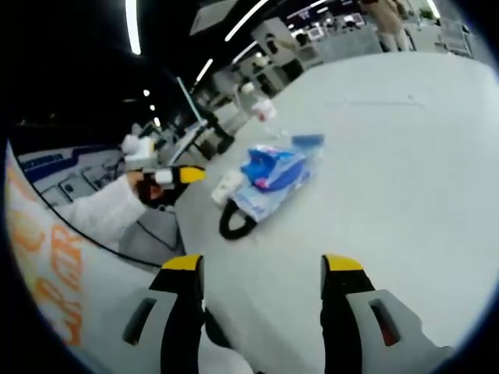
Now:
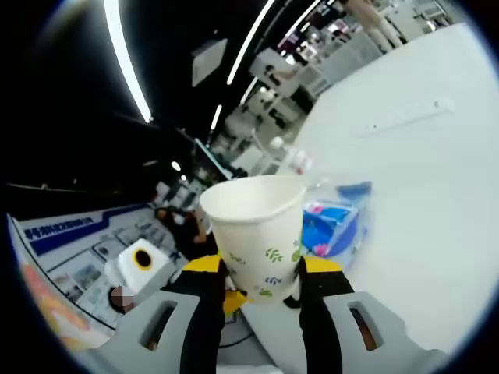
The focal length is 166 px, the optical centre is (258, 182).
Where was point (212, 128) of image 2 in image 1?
[198, 79]
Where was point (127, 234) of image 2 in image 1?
[93, 174]
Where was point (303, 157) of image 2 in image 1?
[269, 106]
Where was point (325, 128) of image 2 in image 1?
[301, 94]
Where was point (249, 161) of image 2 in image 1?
[224, 116]
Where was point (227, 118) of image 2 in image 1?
[215, 74]
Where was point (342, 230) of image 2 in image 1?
[285, 168]
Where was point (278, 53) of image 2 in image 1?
[286, 25]
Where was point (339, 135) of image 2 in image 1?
[311, 101]
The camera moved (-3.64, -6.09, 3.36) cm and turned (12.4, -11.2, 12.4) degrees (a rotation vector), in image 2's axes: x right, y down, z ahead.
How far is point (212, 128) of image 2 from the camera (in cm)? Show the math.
Same point in image 1: (198, 79)
Lens distortion: too large to triangulate
Depth by eye ≈ 506.7 cm
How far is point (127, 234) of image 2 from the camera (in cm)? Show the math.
Same point in image 1: (93, 174)
Lens distortion: too large to triangulate
Depth by eye ≈ 231.7 cm
